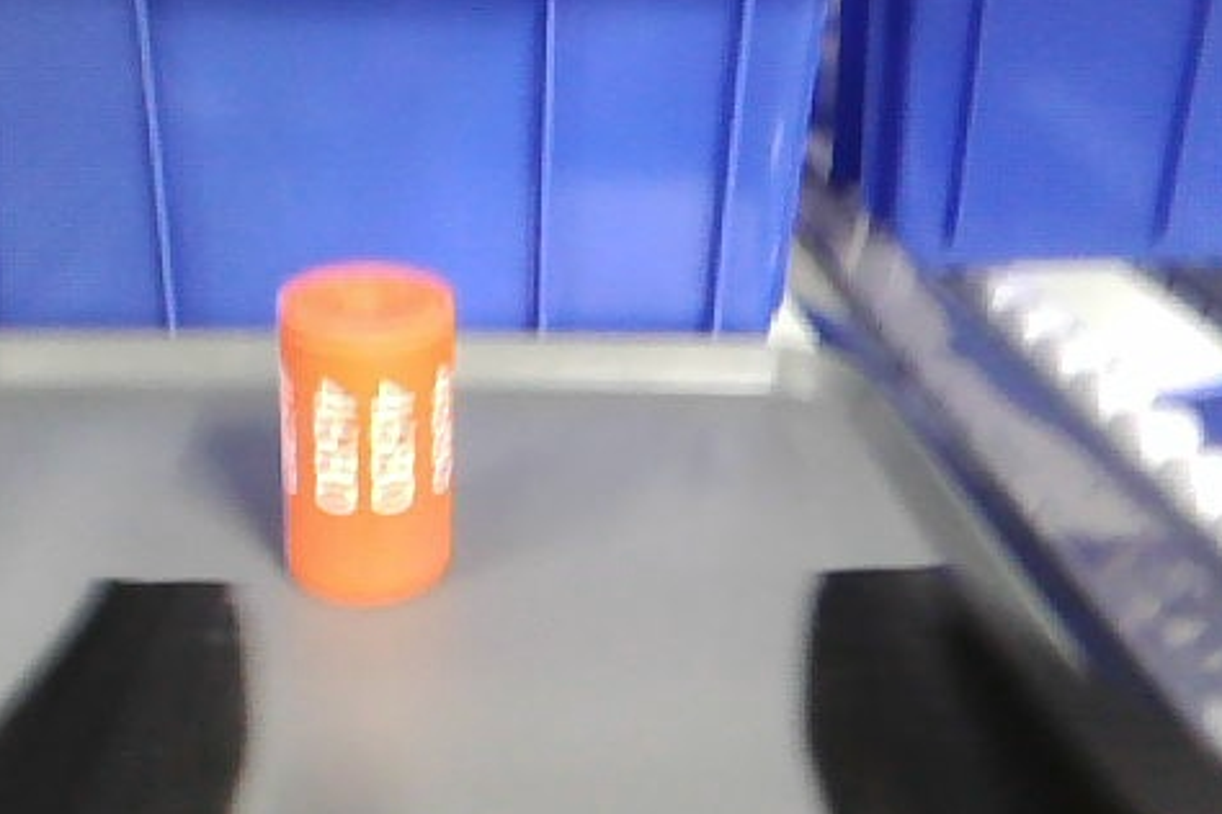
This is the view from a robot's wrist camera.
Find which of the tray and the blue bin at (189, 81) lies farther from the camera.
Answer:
Looks like the blue bin.
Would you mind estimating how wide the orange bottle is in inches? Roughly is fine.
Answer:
Close to 2 inches.
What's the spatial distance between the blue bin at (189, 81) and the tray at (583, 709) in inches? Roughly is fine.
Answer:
Close to 10 inches.
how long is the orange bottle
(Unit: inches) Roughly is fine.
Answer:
4 inches or so.
